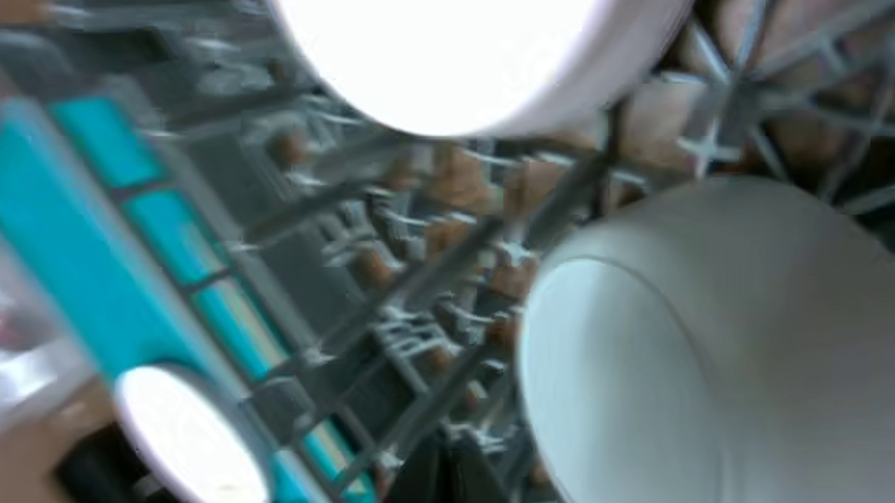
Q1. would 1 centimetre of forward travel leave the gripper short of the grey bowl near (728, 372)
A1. Yes.

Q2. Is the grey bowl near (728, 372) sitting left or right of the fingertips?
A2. Right.

